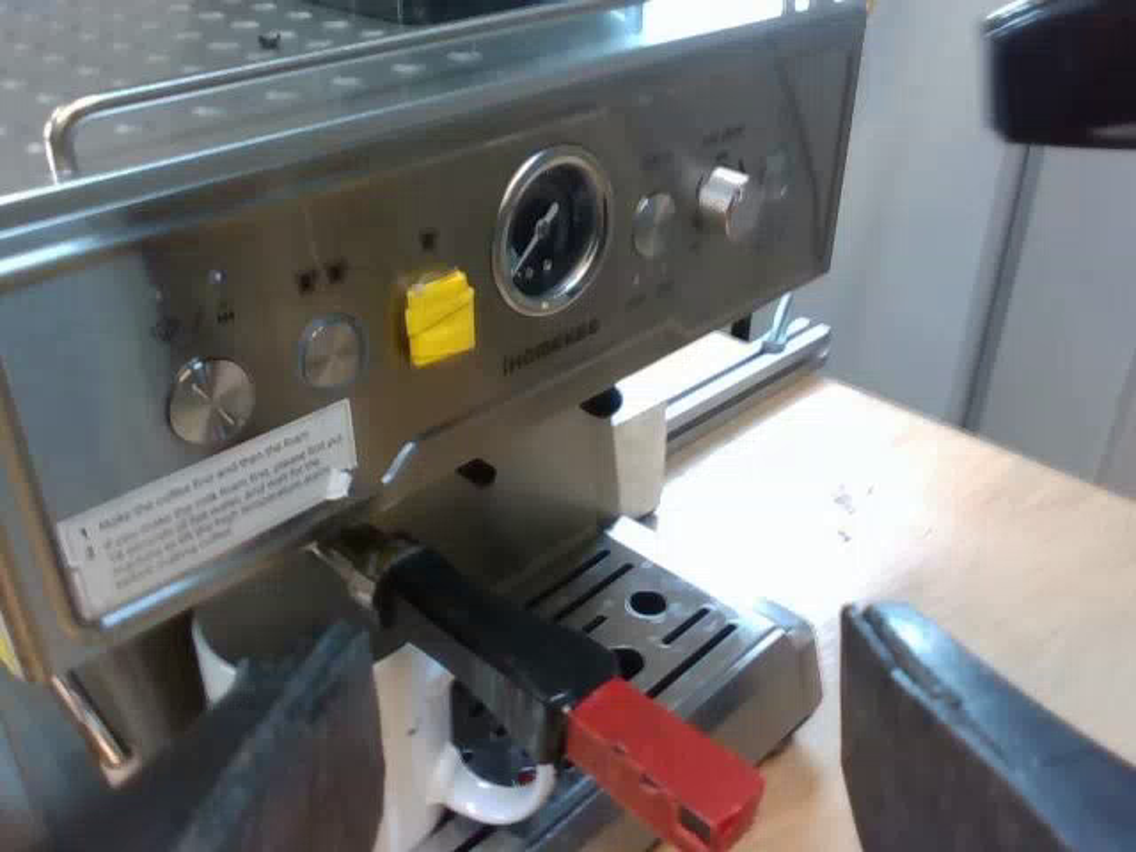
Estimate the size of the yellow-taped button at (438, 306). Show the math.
Physical span ≈ 2.1 cm
Opposite edges: (434, 275), (447, 359)
Span in the image = sqrt((447 - 434)^2 + (359 - 275)^2) = 85 px
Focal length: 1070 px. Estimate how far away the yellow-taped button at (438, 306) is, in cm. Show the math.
Distance = focal length * physical span / span in the image = 1070 * 2.1 / 85 = 26.4 cm
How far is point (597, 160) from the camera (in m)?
0.29
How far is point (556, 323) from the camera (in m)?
0.30
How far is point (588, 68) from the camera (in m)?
0.27
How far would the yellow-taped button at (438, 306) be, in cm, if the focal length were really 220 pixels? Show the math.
Distance = focal length * physical span / span in the image = 220 * 2.1 / 85 = 5.4 cm
